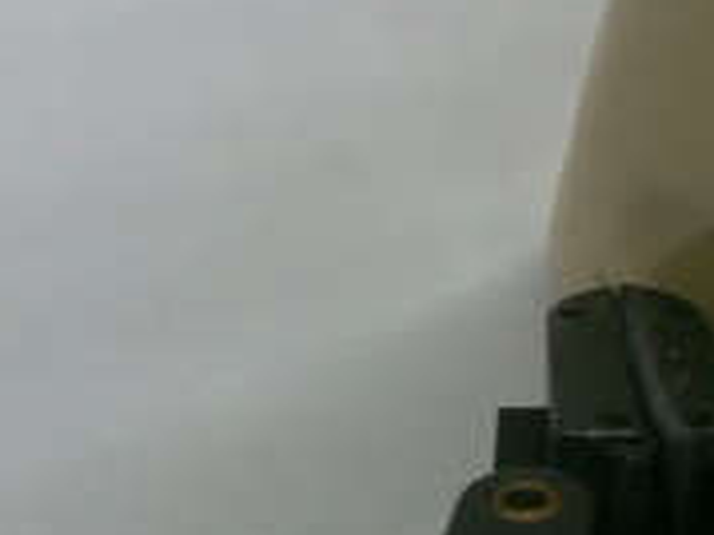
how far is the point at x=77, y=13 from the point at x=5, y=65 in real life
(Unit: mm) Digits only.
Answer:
18
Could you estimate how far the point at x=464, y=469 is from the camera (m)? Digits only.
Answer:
0.130
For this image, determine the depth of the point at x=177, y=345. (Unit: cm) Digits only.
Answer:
14.3
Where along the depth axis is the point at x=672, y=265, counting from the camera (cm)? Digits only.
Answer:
9.7
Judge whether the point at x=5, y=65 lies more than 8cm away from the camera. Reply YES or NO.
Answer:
YES.
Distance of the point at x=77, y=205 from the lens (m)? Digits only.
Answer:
0.158
